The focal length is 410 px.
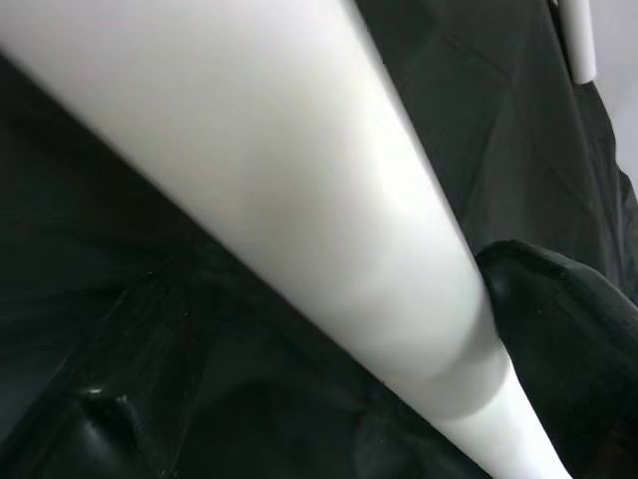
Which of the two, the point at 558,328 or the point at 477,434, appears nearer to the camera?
the point at 558,328

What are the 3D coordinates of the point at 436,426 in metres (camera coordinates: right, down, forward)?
(0.030, 0.049, 0.105)

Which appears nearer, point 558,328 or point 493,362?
point 558,328

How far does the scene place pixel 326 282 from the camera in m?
0.07

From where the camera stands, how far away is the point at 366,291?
6.9cm

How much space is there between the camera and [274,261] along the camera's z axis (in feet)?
0.21

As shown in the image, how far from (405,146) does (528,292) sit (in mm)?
37

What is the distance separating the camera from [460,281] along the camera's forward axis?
0.08 meters

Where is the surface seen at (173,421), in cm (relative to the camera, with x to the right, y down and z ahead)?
(-2.5, 3.2, 6.9)

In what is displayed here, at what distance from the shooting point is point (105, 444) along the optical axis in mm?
57

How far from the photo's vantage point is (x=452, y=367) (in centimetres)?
8.6

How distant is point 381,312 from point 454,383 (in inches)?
1.28

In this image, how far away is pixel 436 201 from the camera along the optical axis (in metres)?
0.07

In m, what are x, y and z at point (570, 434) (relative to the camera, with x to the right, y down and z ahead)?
(0.041, 0.032, 0.066)

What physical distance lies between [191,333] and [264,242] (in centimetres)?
2.6

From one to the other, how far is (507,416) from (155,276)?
0.307 ft

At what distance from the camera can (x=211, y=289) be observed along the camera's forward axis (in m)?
0.09

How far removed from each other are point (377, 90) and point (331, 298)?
0.112ft

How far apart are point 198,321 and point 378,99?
53 millimetres

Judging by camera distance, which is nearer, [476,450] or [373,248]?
[373,248]

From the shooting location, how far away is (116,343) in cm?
6.1
